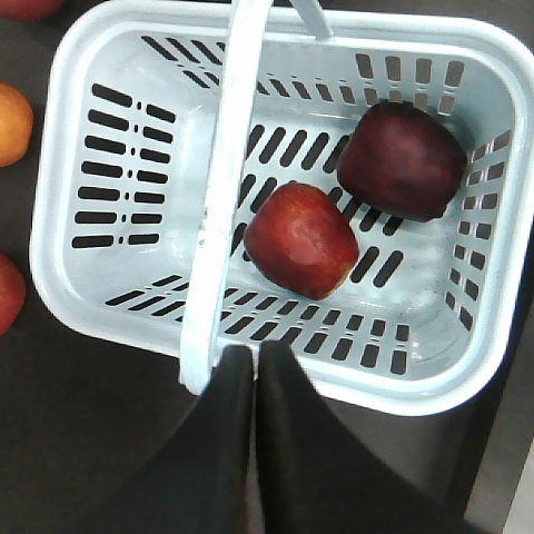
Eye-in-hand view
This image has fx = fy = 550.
[request] To reach the dark apple at (298, 239), does the handle at (197, 356) need to go left or right, judging by the image?
(a) right
(b) left
[reply] a
[request] Relative to the handle at (197, 356), is the dark apple at (298, 239) closer to or farther from the camera?
(a) closer
(b) farther
[reply] b
[request] Is the width of the dark apple at (298, 239) smaller than 50 millimeters?
(a) Yes
(b) No
[reply] b
[request] Imagine someone sliding the dark apple at (298, 239) over to the basket at (183, 111). Right or left, in the image?
(a) left
(b) right
[reply] a
[request] Is the basket at (183, 111) at a larger or smaller distance from the camera than the handle at (197, 356)? Pick farther or closer.
(a) closer
(b) farther
[reply] b
[request] If the basket at (183, 111) is your reference, is the handle at (197, 356) up or down in this image?
(a) up
(b) down
[reply] b
[request] Tell me if the basket at (183, 111) is up or down from the dark apple at (298, 239) in this photo.
(a) down
(b) up
[reply] b
